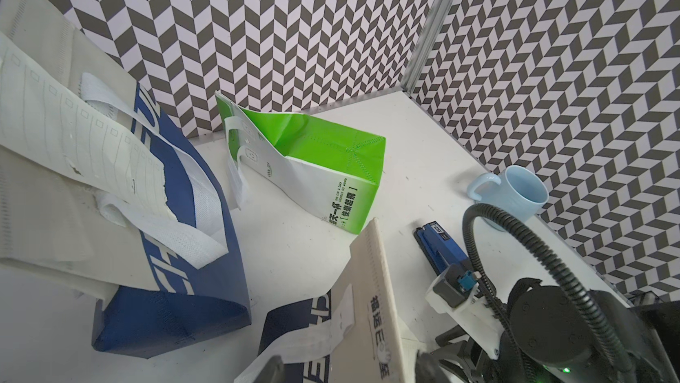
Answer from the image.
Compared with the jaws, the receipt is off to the left.
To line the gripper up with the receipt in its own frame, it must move 62mm up.
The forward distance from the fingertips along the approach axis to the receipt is 89mm.
